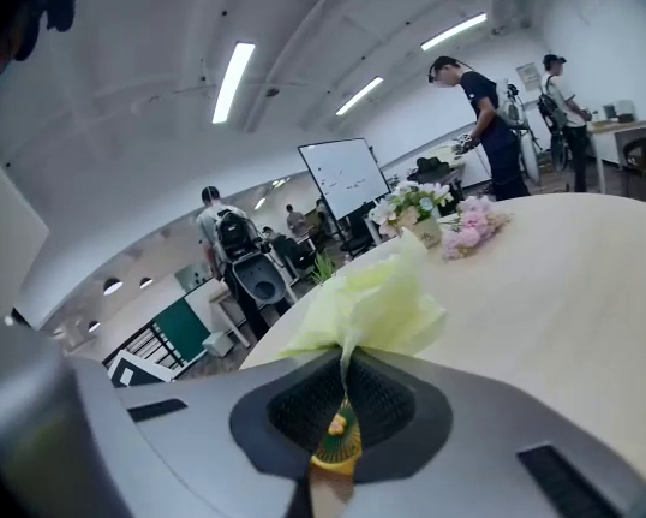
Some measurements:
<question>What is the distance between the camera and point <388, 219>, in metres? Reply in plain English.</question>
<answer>Measured from the camera, point <388, 219> is 0.462 m away.</answer>
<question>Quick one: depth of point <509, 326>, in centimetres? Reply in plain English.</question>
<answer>Point <509, 326> is at a depth of 14.2 cm.</answer>
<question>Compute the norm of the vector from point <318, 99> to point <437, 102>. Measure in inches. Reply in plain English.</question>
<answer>The vector from point <318, 99> to point <437, 102> has a length of 108.8 in.</answer>
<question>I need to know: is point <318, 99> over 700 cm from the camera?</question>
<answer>No</answer>
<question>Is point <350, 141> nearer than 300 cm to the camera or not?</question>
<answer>Yes</answer>
